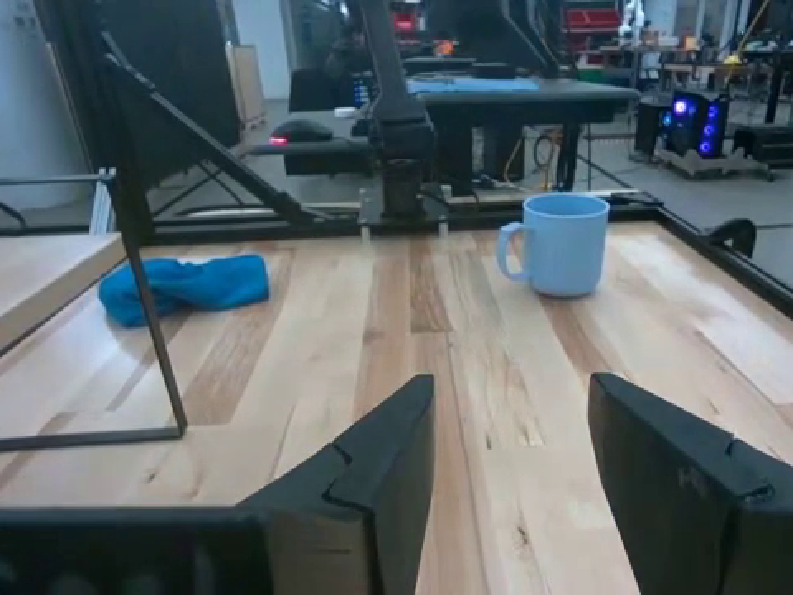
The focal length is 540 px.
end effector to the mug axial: 16 inches
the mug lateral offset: Right: 3 inches
